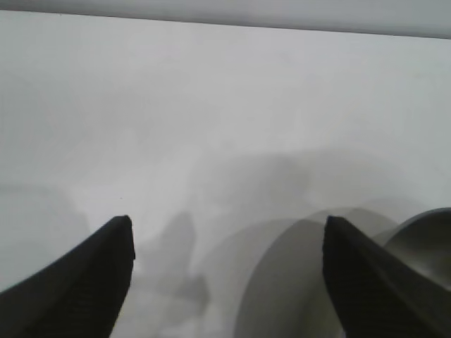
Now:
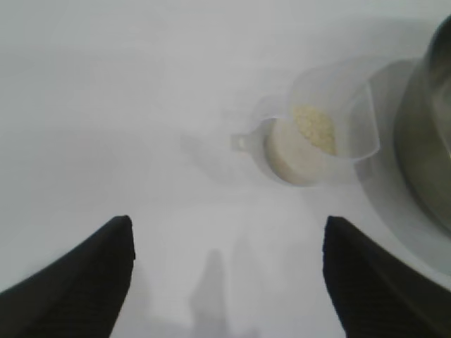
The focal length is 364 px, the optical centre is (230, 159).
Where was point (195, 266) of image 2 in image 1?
out of view
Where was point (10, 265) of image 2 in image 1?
out of view
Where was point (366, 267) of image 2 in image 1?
on the gripper
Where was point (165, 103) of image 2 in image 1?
out of view
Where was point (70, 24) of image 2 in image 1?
out of view
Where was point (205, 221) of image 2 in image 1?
out of view
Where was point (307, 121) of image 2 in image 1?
out of view
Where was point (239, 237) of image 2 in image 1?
out of view
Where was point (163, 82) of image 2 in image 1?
out of view
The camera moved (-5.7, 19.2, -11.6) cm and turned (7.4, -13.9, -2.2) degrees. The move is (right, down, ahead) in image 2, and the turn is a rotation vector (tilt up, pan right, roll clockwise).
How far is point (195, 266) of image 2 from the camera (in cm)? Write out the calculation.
Match in image 1: out of view, so can't triangulate
Depth by eye ≈ 26.1 cm
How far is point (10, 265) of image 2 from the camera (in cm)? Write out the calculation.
Match in image 1: out of view, so can't triangulate
Depth by eye ≈ 23.8 cm
